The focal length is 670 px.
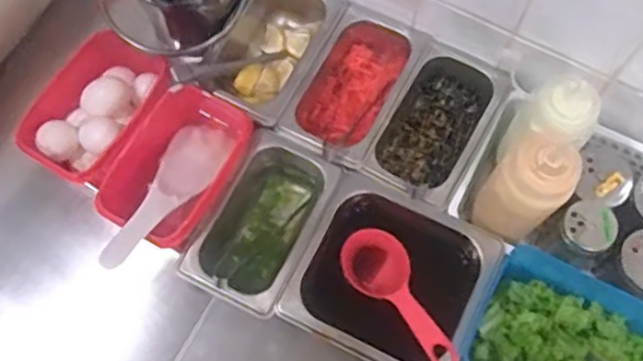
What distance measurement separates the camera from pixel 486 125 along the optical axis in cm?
70.8

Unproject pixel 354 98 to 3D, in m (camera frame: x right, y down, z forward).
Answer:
(0.038, -0.095, 0.777)

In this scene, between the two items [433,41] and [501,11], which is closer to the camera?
[501,11]

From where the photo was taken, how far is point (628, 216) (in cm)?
66.1

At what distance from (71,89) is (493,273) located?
18.81 inches

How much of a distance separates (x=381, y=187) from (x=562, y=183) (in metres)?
0.18

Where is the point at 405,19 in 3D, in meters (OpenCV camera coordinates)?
(0.095, -0.180, 0.756)

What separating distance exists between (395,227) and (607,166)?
0.22m

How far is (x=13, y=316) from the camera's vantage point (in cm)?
74.3

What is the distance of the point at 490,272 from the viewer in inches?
25.24

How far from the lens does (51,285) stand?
2.491 ft

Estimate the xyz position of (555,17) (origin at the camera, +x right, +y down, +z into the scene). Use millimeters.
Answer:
(216, -150, 622)

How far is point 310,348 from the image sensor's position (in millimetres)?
697

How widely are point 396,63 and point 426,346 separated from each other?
0.33 metres

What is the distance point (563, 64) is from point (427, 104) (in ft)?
0.51

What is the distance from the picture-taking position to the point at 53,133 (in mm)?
700

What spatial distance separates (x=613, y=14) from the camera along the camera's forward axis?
581 mm

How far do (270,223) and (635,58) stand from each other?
1.280ft

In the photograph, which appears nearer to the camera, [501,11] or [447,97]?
[501,11]

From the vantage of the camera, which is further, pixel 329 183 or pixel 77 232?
pixel 77 232

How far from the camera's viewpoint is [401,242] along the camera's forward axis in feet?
2.23
